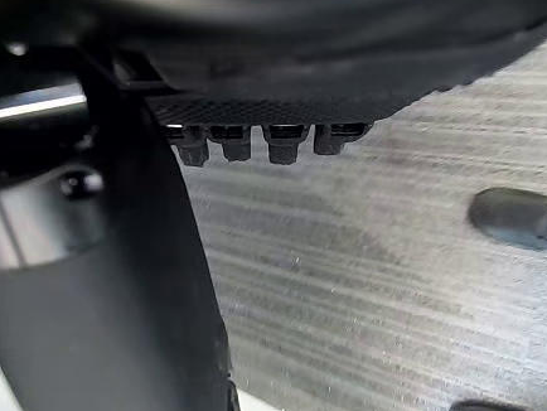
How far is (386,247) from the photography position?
595 millimetres

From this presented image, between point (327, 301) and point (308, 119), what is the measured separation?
579 millimetres

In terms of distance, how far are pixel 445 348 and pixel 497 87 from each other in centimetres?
37.3

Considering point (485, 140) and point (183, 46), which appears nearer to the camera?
point (183, 46)

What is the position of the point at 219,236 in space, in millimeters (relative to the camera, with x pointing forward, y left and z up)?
(730, 104, -61)

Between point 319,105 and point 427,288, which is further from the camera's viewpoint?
point 427,288

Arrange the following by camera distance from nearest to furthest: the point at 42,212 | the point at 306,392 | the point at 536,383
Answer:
1. the point at 42,212
2. the point at 536,383
3. the point at 306,392

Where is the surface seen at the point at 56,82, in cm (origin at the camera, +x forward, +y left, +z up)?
(4.9, 2.8, 1.6)

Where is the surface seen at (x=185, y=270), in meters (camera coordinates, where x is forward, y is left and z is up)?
(0.060, 0.014, -0.010)

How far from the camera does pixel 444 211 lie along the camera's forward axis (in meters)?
0.564

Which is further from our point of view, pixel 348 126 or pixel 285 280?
pixel 285 280

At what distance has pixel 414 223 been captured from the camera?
1.904 feet

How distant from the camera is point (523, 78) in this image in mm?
533

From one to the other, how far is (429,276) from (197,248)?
565mm

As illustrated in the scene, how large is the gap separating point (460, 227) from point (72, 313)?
0.586m

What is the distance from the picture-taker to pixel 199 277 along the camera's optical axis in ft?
0.218

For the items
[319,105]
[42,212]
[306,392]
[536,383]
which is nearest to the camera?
[42,212]

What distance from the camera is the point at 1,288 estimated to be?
4.3 cm

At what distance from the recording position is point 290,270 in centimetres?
66.2

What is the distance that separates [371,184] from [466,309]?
227 mm

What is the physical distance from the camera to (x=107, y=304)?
0.048 metres

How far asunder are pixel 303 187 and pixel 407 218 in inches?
6.96

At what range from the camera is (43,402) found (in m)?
0.050
